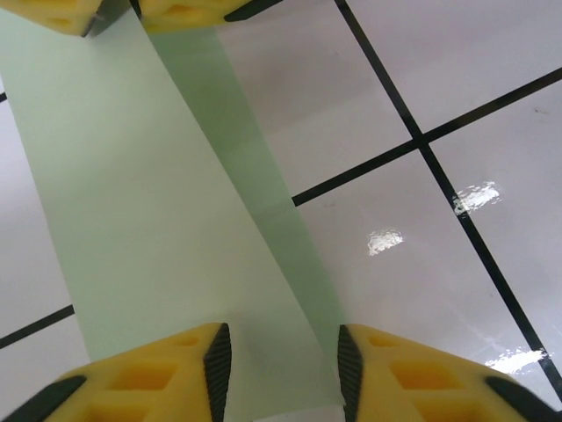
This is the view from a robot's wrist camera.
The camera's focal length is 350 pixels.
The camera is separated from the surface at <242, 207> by 13.2 cm.
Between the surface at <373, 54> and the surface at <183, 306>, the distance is 11.9 cm.
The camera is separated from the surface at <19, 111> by 15.0 cm.
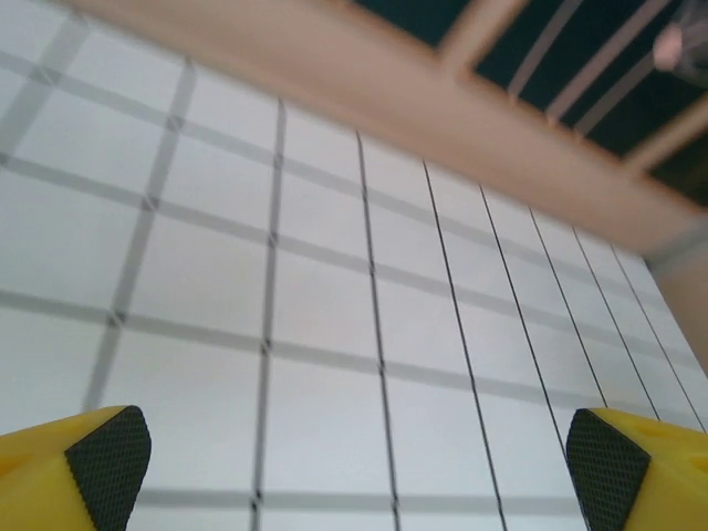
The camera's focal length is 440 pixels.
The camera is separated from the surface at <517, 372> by 44.2 cm.
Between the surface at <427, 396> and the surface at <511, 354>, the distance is 13.5 cm.
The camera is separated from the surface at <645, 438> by 7.3 cm.
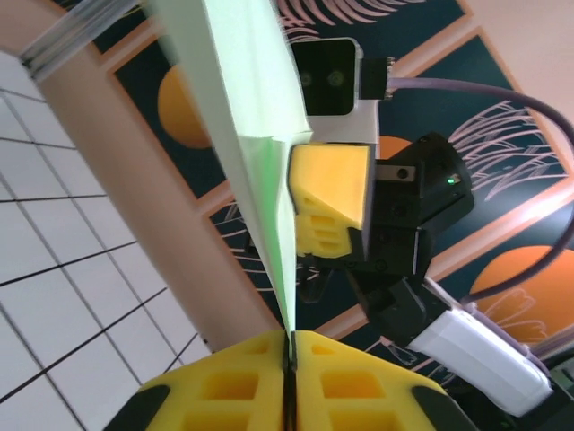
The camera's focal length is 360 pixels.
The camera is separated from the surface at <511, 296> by 69.0 cm.
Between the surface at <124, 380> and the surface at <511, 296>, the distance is 69.4 cm.
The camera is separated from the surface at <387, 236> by 19.1 cm.
